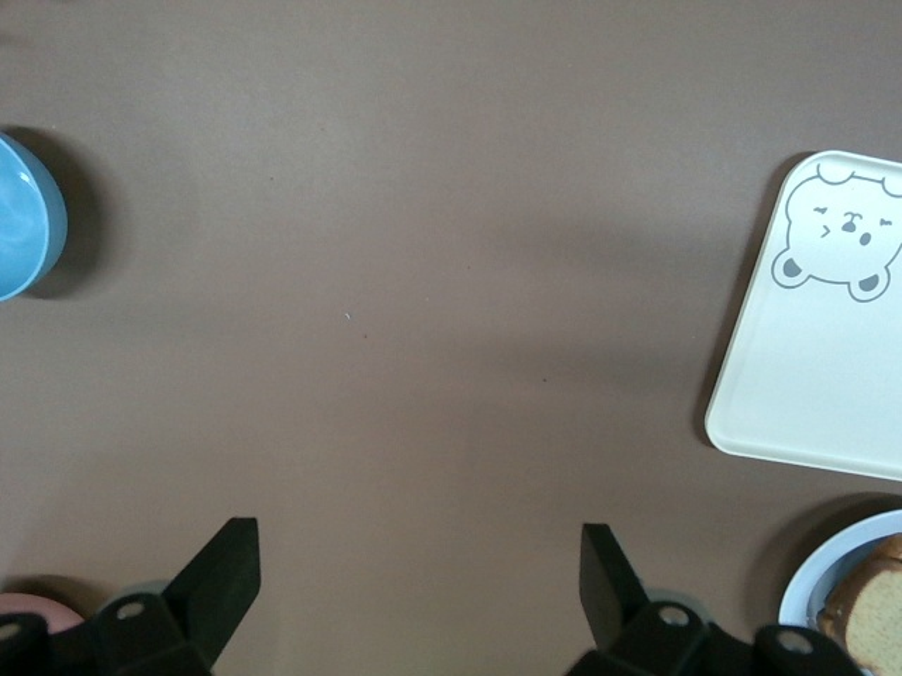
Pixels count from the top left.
The lateral and vertical move bringing the gripper in line with the blue bowl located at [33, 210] is 322 millimeters to the left and 144 millimeters up.
The blue bowl lies ahead of the gripper tips, along the gripper axis, by 275 millimeters.
